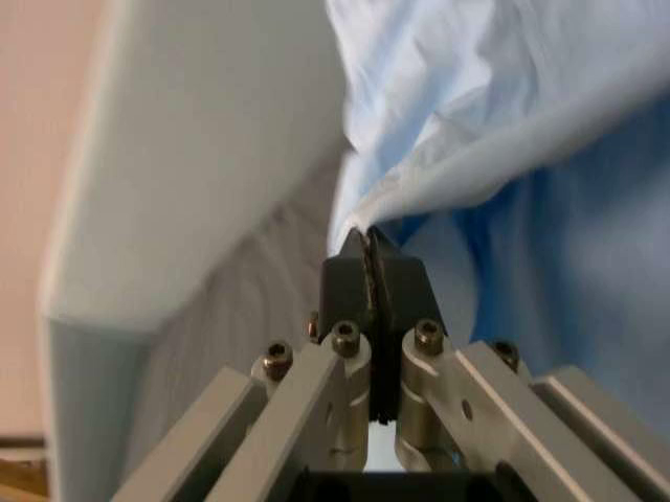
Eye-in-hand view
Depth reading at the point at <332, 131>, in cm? 58.7 cm
